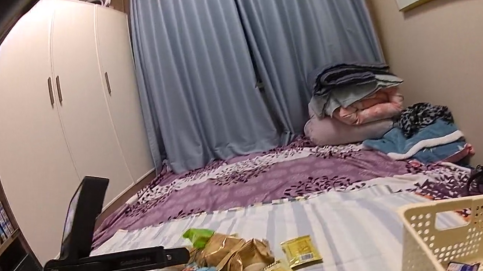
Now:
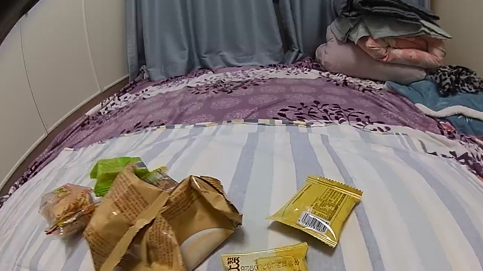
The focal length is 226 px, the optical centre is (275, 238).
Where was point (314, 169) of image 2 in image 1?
[307, 225]
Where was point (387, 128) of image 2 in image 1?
[363, 184]
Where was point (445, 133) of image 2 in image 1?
[411, 170]
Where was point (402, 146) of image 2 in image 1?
[372, 194]
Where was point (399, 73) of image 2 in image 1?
[372, 129]
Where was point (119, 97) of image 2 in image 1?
[152, 189]
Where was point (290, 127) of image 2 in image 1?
[294, 202]
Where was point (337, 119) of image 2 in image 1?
[325, 188]
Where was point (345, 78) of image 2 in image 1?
[330, 150]
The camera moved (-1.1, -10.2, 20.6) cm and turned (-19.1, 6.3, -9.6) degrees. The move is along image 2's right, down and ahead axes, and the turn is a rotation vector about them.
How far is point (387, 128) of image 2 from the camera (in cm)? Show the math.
Match in image 1: (363, 184)
Lens distortion: too large to triangulate
Depth by eye ≈ 50.2 cm
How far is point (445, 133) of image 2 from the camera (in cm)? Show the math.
Match in image 1: (411, 170)
Lens distortion: too large to triangulate
Depth by eye ≈ 53.2 cm
